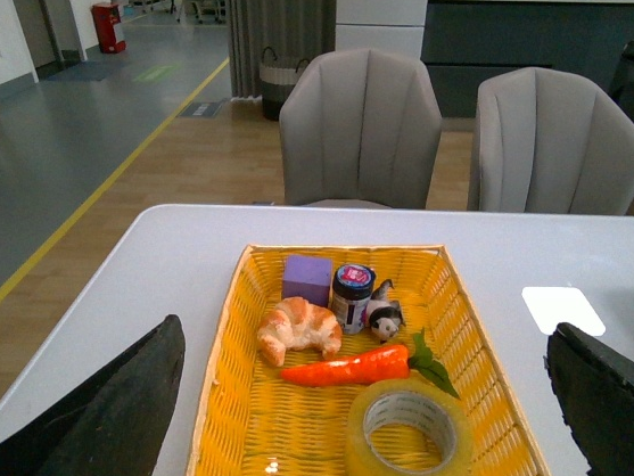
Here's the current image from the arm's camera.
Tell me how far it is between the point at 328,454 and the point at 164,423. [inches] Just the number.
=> 14.8
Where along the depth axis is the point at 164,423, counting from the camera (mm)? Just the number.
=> 91
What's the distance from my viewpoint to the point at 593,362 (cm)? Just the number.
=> 8.5
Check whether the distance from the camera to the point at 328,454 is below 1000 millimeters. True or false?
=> true
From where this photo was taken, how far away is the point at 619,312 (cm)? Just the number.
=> 61.6
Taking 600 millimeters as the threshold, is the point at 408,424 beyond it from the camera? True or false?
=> false
